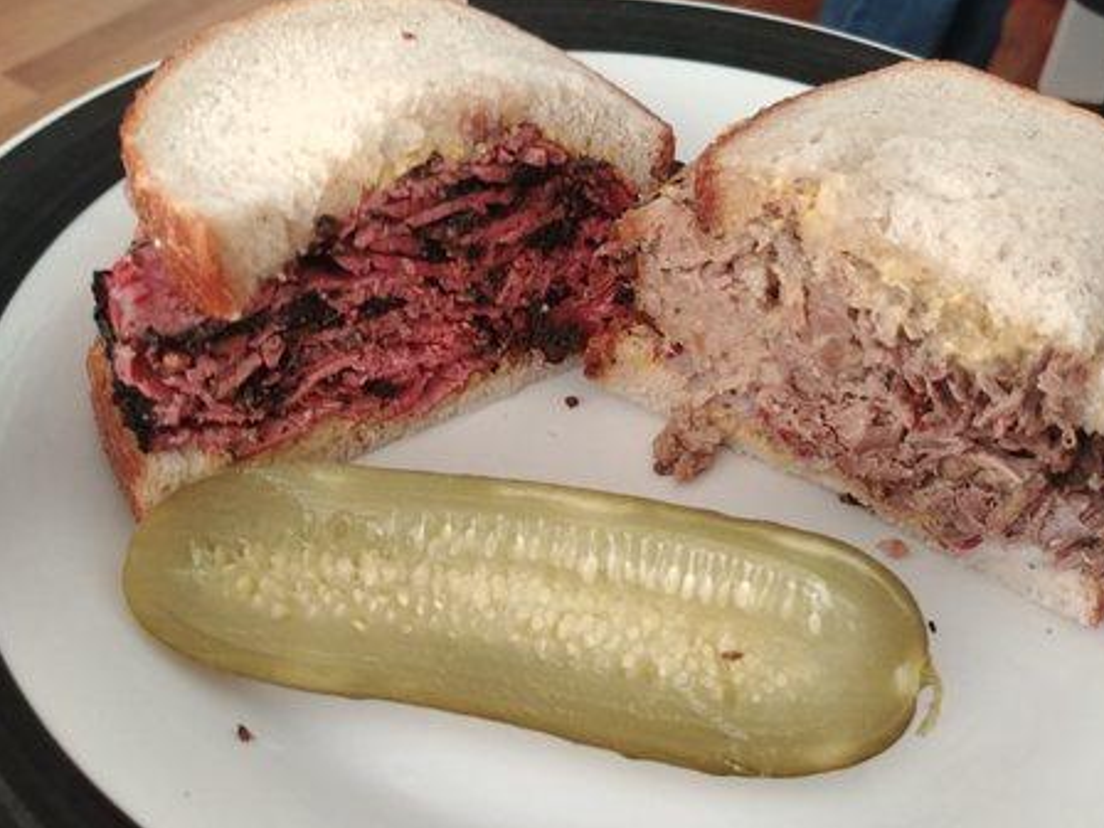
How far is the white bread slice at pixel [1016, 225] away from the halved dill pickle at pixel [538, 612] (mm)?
106 mm
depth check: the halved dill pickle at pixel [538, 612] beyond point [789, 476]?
nope
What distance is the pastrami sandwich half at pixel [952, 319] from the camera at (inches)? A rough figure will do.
13 in
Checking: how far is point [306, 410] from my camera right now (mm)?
352 mm
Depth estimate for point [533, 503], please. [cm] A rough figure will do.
31 cm
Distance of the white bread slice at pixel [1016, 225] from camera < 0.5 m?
yep
